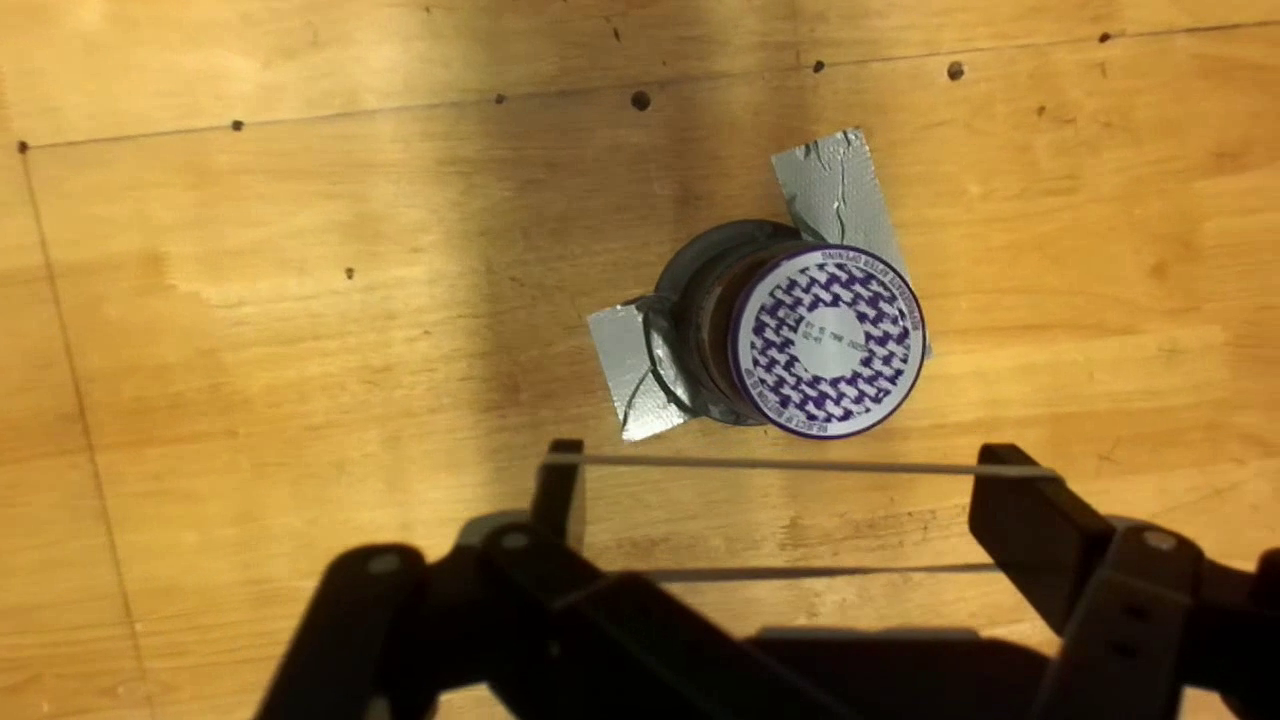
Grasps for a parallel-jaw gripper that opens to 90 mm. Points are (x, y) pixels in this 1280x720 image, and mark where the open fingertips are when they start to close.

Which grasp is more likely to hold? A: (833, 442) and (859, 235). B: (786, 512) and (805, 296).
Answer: A

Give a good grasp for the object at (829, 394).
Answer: [[771, 450], [835, 220]]

